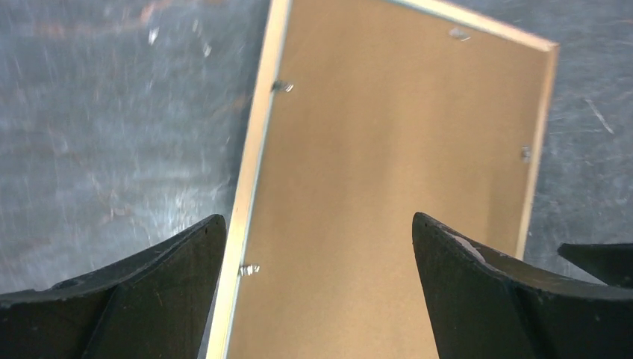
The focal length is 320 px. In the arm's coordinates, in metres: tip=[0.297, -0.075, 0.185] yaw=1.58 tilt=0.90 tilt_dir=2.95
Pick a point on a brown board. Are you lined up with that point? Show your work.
Brown board: at (403, 132)
Spot straight below the gripper: (274, 199)
Error right in the image ≈ 0.140 m
Error up in the image ≈ 0.070 m
Image right, in the arm's axes = (cos(yaw), sin(yaw)) = (cos(1.58), sin(1.58)) = (-0.009, 1.000)
Image up, in the arm's axes = (-sin(yaw), cos(yaw)) = (-1.000, -0.009)
Move = error right * image right + error up * image up = 0.140 * (-0.009, 1.000) + 0.070 * (-1.000, -0.009) = (-0.071, 0.139) m
New position = tip + move = (0.297, -0.075) + (-0.071, 0.139) = (0.226, 0.064) m
Length of the move = sqrt((-0.071)^2 + 0.139^2) = 0.156 m
Lined up (within 0.02 m)? 0.156 >= 0.02, so no
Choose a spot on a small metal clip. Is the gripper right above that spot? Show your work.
Small metal clip: at (249, 269)
Spot straight below the gripper: (274, 199)
Error right in the image ≈ -0.025 m
Error up in the image ≈ -0.068 m
Image right, in the arm's axes = (cos(yaw), sin(yaw)) = (cos(1.58), sin(1.58)) = (-0.009, 1.000)
Image up, in the arm's axes = (-sin(yaw), cos(yaw)) = (-1.000, -0.009)
Move = error right * image right + error up * image up = -0.025 * (-0.009, 1.000) + (-0.068) * (-1.000, -0.009) = (0.068, -0.024) m
New position = tip + move = (0.297, -0.075) + (0.068, -0.024) = (0.365, -0.099) m
Length of the move = sqrt(0.068^2 + (-0.024)^2) = 0.072 m
Lined up (within 0.02 m)? 0.072 >= 0.02, so no
